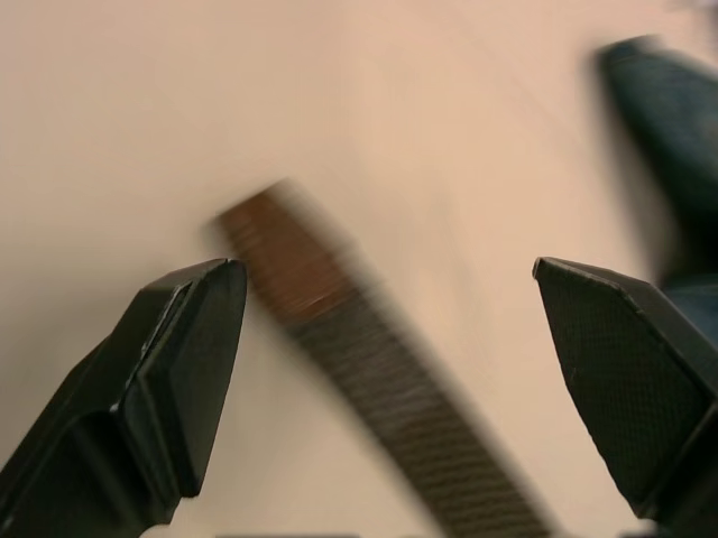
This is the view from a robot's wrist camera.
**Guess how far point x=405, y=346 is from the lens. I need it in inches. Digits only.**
5.3

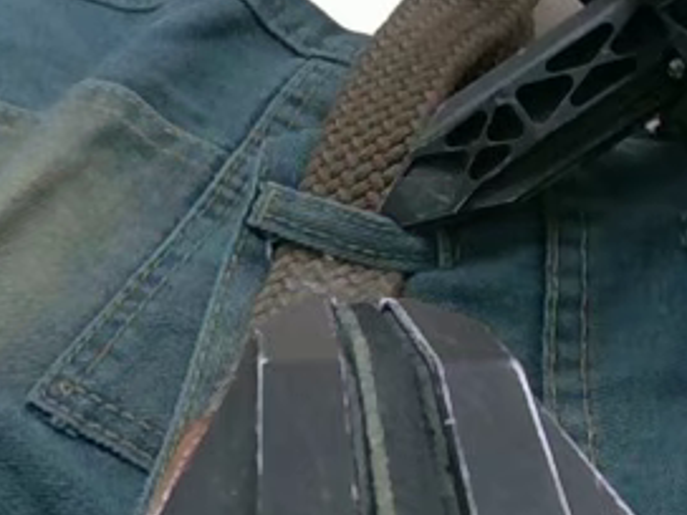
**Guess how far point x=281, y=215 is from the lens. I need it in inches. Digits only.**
9.8

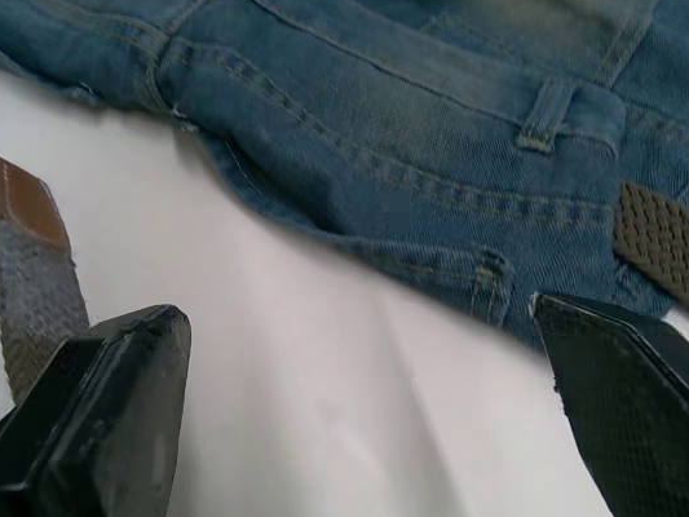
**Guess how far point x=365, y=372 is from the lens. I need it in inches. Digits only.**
6.2

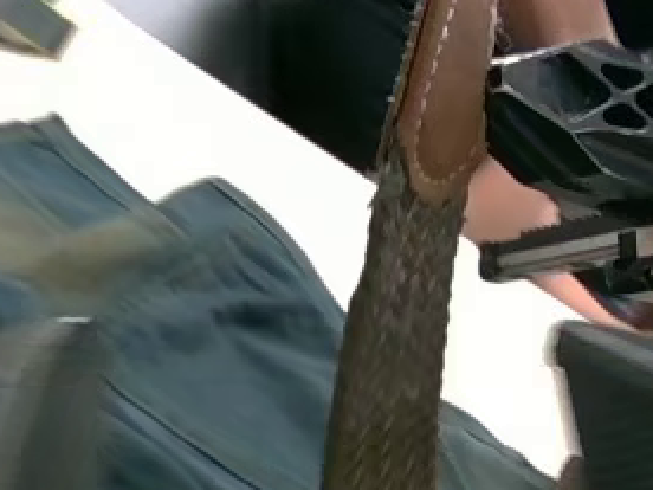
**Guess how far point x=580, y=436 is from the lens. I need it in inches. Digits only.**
3.8

